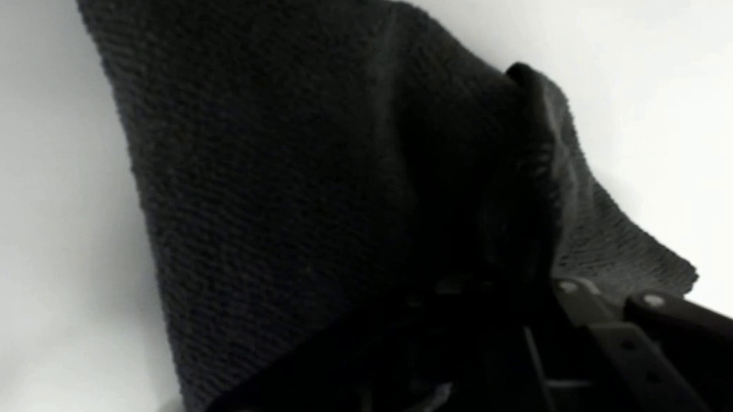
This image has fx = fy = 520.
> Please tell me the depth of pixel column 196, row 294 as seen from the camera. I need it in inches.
roughly 5 inches
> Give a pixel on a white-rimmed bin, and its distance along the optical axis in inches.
white-rimmed bin not found
